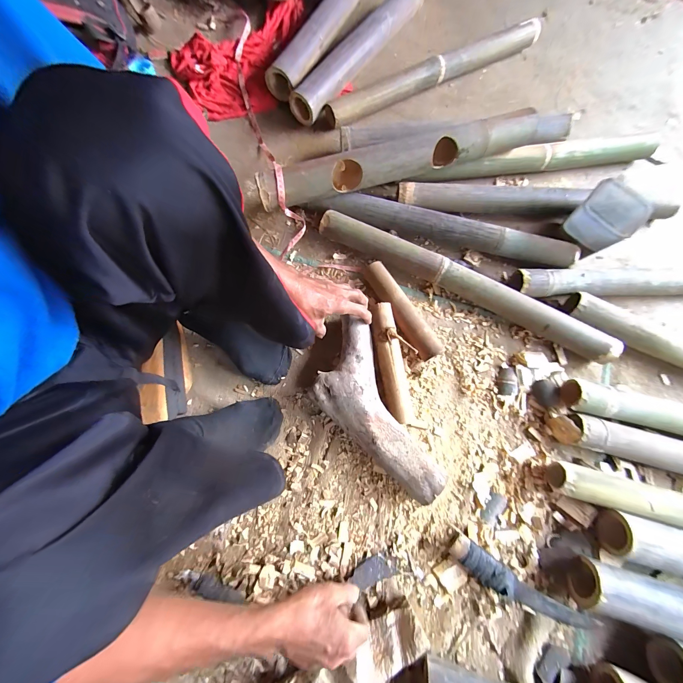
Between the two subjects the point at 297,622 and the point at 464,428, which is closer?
the point at 297,622

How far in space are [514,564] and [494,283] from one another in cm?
52.3

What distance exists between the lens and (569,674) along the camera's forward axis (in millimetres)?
480

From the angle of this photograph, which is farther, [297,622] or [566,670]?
[566,670]

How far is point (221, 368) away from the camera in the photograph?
0.610 metres

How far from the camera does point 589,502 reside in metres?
0.512

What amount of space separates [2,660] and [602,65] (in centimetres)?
129.6

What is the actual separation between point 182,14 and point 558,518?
1576 millimetres

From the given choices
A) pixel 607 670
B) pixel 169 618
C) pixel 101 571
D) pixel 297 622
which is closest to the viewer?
pixel 101 571

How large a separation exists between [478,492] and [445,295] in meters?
0.402

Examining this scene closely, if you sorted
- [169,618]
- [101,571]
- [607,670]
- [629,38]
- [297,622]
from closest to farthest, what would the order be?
[101,571] → [169,618] → [297,622] → [607,670] → [629,38]

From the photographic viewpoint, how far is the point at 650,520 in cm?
50.2

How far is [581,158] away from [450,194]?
0.329m

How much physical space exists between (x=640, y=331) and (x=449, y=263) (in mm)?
382

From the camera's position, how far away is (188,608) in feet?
1.101

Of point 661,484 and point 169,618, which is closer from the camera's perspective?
point 169,618

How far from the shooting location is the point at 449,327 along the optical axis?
2.094 feet

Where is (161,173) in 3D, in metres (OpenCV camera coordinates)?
(-0.103, -0.096, 0.169)

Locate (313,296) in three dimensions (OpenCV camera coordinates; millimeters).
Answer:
(-47, -75, 490)

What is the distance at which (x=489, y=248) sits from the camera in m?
0.651

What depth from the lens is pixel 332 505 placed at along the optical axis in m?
0.547

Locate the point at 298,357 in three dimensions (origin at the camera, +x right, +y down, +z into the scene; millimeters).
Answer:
(-92, 35, 624)

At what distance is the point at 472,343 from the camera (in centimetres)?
62.8
